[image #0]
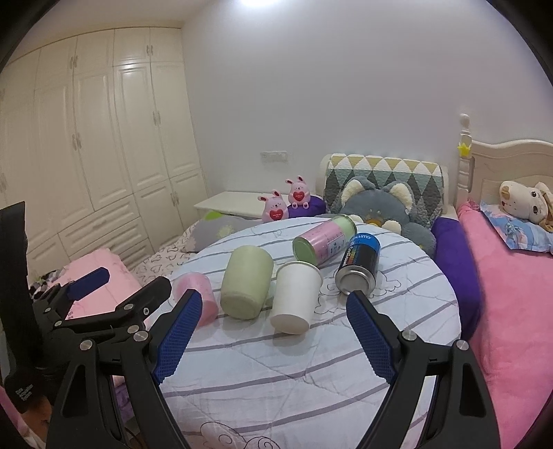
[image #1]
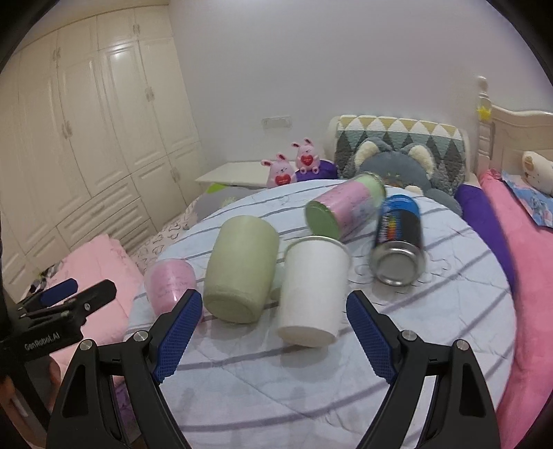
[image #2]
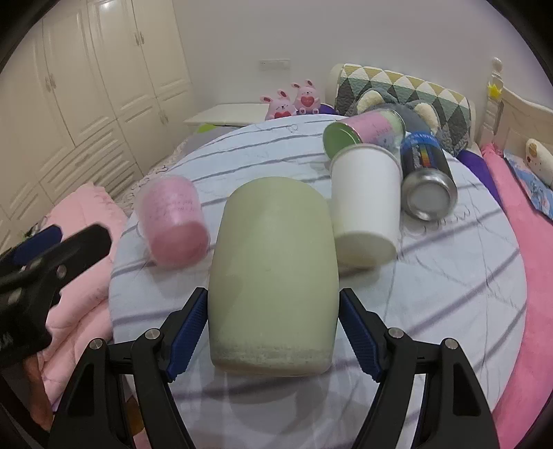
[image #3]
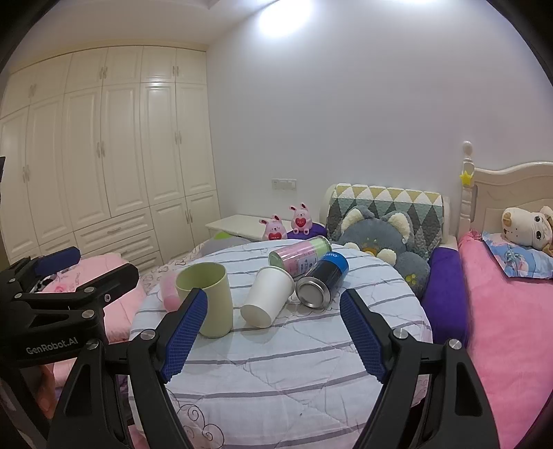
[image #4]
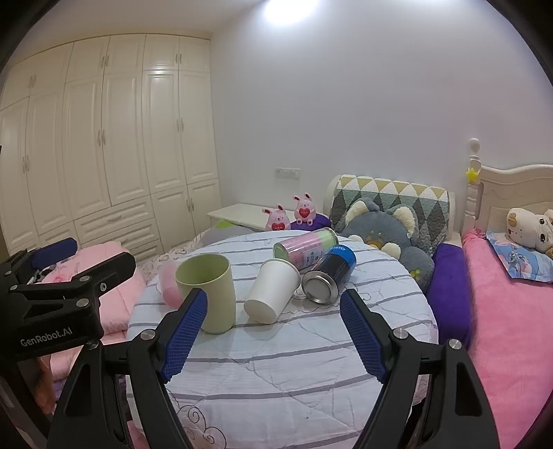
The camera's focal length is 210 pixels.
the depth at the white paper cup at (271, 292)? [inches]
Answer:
11.5 inches
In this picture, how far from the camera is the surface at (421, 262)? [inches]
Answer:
26.9 inches
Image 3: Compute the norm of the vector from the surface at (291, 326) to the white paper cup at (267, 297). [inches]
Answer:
2.3 inches
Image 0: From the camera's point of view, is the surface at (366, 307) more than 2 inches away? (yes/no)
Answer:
Yes
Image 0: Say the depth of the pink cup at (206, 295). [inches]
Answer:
11.7 inches
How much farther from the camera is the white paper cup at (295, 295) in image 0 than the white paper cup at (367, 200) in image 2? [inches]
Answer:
5.1 inches
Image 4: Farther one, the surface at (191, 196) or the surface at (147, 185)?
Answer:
The surface at (191, 196)
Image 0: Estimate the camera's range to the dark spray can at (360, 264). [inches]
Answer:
11.4 inches
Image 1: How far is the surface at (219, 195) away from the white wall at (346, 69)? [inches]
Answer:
40.5 inches
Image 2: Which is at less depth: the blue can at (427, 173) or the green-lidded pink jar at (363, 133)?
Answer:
The blue can
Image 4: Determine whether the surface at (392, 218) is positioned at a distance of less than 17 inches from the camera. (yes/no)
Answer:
No
